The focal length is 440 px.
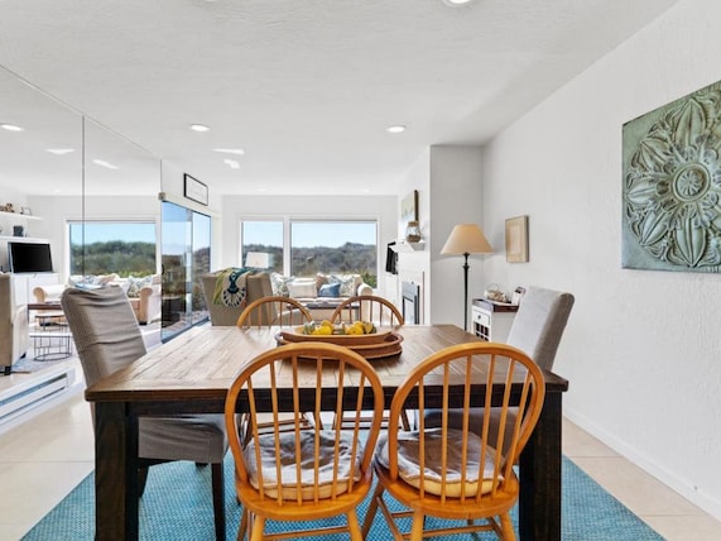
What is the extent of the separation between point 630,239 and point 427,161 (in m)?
2.63

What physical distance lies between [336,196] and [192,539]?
684cm

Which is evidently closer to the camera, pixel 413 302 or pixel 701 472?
pixel 701 472

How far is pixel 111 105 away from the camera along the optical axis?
3447 millimetres

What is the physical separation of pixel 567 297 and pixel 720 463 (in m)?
1.07

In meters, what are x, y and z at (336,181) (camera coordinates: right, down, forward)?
(-0.36, -1.33, 6.62)

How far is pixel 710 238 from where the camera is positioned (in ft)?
6.34

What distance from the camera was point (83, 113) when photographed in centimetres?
365

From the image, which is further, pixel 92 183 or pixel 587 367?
pixel 92 183

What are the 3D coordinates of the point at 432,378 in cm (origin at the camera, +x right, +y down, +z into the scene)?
(23, 34, 140)

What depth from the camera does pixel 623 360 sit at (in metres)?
2.55

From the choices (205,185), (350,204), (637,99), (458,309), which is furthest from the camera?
(350,204)

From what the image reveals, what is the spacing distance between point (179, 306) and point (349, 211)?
11.3 feet

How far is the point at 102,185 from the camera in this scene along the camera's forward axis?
4775 mm

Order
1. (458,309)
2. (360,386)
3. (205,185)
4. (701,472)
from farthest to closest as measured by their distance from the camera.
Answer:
(205,185) > (458,309) > (701,472) > (360,386)

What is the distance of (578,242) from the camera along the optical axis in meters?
2.97

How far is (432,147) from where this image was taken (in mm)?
4622

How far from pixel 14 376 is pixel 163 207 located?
285cm

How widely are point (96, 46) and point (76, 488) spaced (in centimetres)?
235

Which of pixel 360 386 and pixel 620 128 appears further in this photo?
pixel 620 128

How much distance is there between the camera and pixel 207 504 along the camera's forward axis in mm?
1997

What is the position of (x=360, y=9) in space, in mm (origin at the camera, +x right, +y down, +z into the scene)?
(-2, -1265, 2147)

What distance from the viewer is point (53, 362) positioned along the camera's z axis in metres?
3.56
